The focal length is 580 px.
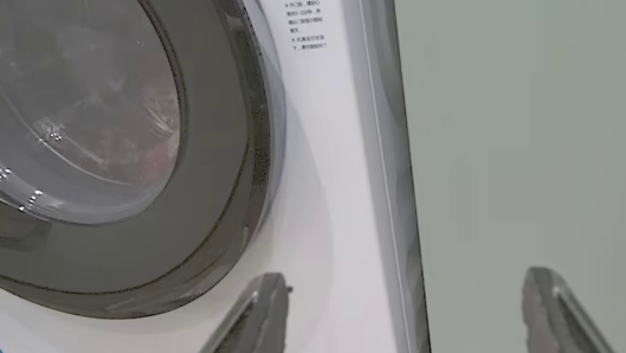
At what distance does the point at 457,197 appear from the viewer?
0.528 m

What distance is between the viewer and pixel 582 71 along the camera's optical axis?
17.62 inches

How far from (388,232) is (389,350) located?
147 mm

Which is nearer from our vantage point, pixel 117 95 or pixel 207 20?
pixel 207 20

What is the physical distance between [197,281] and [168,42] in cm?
23.7

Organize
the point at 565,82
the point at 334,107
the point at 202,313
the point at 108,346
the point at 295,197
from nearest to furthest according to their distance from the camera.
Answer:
the point at 565,82
the point at 334,107
the point at 295,197
the point at 202,313
the point at 108,346

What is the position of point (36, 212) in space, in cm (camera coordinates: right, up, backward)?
(-30.3, -4.1, -68.6)

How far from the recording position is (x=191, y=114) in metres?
0.526

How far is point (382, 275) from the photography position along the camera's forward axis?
58.5 cm

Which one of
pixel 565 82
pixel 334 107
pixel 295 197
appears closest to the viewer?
pixel 565 82

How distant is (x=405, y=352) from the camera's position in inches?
25.63

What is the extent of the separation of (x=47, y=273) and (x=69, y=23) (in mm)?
275

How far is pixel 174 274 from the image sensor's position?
610 millimetres

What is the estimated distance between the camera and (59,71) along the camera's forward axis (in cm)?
61.3

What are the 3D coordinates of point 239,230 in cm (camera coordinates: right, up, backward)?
(-6.6, -5.0, -55.2)

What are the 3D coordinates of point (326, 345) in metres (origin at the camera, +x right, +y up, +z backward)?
(0.016, -0.190, -0.652)

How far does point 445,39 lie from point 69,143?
0.417 metres

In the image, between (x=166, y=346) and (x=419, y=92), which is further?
(x=166, y=346)

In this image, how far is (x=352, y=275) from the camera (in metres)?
0.594

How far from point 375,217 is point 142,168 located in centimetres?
24.8

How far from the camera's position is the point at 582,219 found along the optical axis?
505 millimetres

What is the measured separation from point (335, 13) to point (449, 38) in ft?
0.310

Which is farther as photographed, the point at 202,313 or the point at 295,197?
the point at 202,313
